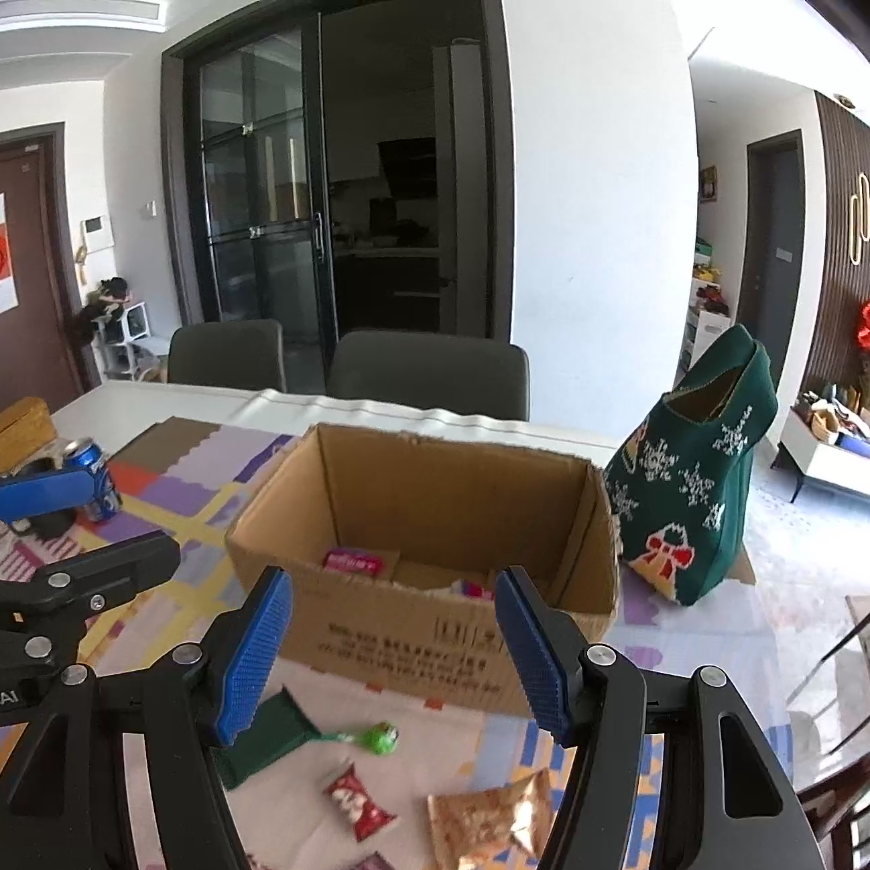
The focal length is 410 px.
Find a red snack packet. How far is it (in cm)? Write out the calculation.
Position in the image: (366, 564)
Edges: (326, 556), (382, 569)
Size in pixels = √((382 - 326)² + (569 - 556)²) = 57 px
True size ≈ 5.5 cm
Distance from the camera = focal length · true size / size in pixels = 410 · 5.5 / 57 = 39.6 cm
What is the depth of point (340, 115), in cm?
262.9
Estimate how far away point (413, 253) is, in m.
3.062
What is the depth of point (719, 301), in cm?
240.4
